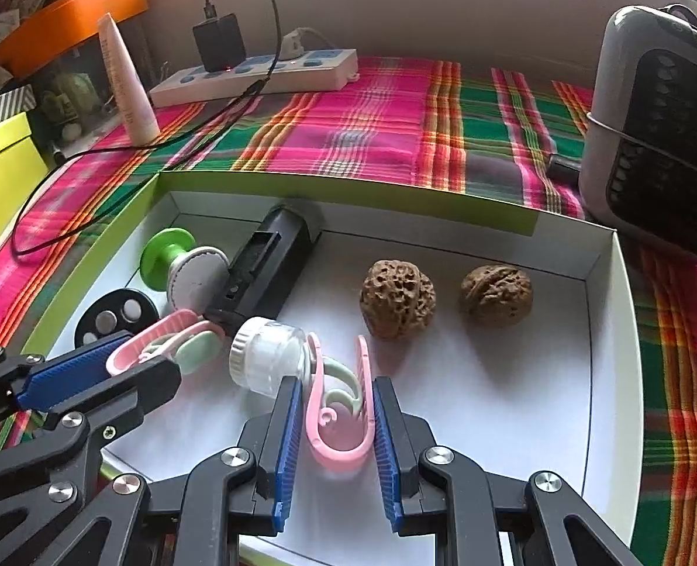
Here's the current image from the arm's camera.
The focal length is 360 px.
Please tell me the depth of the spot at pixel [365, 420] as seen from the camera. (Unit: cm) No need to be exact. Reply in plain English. The camera is 10 centimeters from the spot at pixel [365, 420].
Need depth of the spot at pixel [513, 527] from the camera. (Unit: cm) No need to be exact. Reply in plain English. It's roughly 6 centimeters from the lens.
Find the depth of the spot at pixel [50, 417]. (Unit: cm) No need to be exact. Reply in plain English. Estimated at 7 centimeters.
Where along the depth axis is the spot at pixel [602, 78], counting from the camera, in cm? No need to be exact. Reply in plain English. 12 centimeters or so.
